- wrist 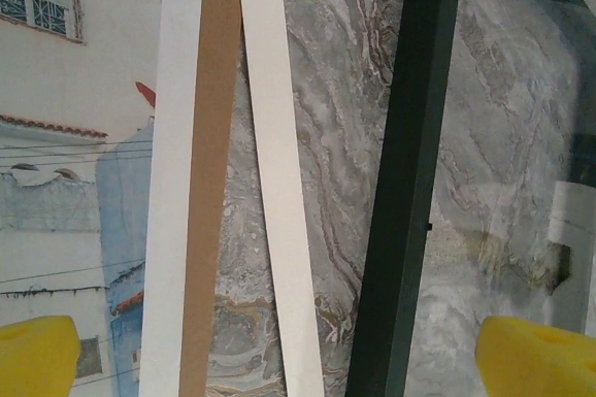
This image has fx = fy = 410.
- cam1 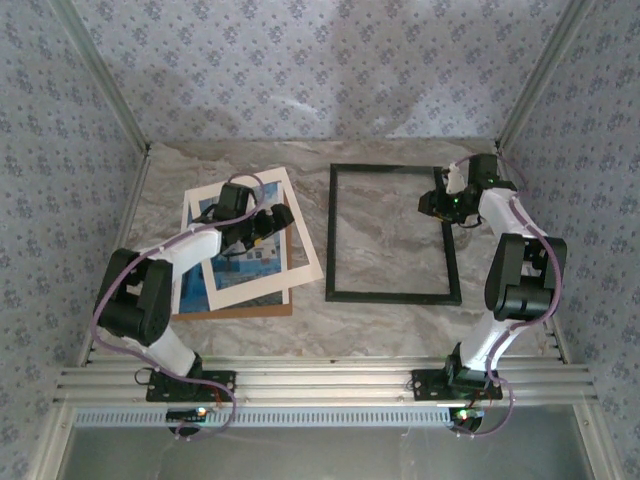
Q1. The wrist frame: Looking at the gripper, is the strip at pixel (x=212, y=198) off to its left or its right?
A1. left

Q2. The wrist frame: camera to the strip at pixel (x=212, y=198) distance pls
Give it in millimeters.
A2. 170

